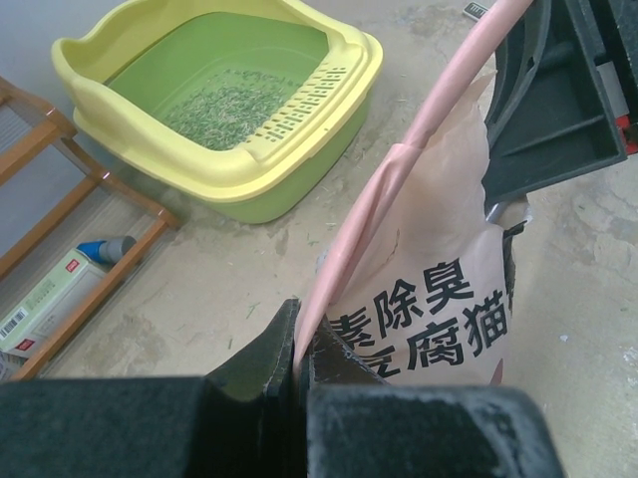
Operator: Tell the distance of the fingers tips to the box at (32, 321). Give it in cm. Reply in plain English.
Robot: approx 36.6cm
